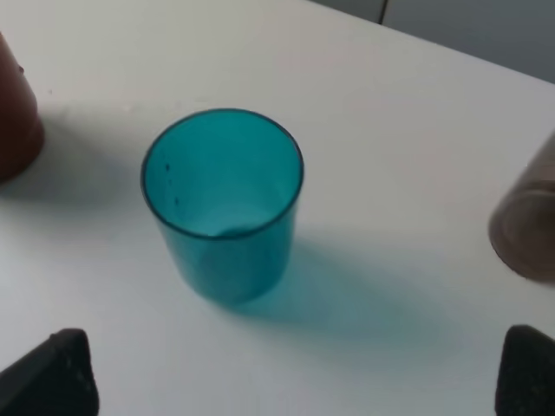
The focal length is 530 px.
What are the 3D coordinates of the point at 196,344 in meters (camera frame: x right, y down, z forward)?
(-0.047, 0.076, 0.299)

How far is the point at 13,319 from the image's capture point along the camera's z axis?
12.08 inches

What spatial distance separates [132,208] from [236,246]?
12.5cm

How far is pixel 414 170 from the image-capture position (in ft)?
1.183

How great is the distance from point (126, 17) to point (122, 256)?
0.682 feet

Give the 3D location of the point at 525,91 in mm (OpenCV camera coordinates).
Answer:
(184, -88, 401)

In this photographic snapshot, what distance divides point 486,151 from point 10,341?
324 mm

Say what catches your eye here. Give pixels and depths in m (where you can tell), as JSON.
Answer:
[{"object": "teal cup", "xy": [223, 204], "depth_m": 0.334}, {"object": "bottle", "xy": [526, 227]}]

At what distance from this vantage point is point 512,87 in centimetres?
40.2

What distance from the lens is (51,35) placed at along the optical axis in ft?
1.343

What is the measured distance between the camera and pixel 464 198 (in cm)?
35.1

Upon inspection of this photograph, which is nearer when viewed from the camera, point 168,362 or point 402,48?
point 168,362

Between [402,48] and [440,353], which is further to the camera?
[402,48]

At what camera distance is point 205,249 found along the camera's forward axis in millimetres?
241

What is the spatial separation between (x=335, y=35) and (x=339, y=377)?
0.869 ft

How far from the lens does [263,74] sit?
0.401 meters

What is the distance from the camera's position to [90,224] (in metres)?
0.334
